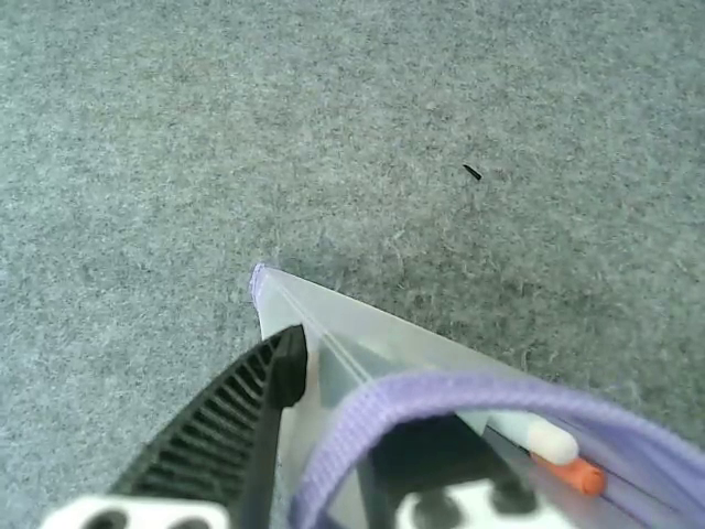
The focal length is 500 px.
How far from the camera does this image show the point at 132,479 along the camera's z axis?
0.080m

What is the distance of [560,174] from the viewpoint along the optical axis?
0.280 meters

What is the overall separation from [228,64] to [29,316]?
16.7 cm

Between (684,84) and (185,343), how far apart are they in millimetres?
315

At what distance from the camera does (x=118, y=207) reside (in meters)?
0.262

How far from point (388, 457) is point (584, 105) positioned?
0.265 metres

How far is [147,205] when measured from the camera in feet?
0.865

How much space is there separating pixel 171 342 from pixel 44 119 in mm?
133

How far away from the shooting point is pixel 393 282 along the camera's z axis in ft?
0.890

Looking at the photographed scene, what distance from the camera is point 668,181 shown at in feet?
0.936

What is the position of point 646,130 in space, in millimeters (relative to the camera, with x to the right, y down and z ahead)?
(172, -73, 285)

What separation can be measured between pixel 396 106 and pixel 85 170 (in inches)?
6.59

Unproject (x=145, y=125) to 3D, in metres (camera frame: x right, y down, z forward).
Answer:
(-0.103, -0.070, 0.264)

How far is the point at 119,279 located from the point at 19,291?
0.164 feet

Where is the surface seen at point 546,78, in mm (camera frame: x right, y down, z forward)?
(114, -100, 280)

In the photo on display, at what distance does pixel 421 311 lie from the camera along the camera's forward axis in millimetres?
272

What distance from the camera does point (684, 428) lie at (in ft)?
0.932

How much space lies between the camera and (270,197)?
0.268 meters
